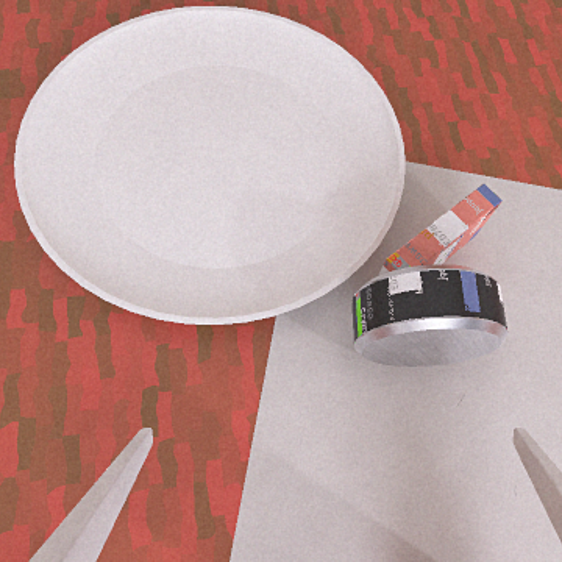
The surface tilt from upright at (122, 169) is 90 deg.
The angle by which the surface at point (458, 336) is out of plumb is 1 deg.
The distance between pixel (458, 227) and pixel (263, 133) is 16 cm.
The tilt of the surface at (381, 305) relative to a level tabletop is 50 deg.
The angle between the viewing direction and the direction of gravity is 23 deg.
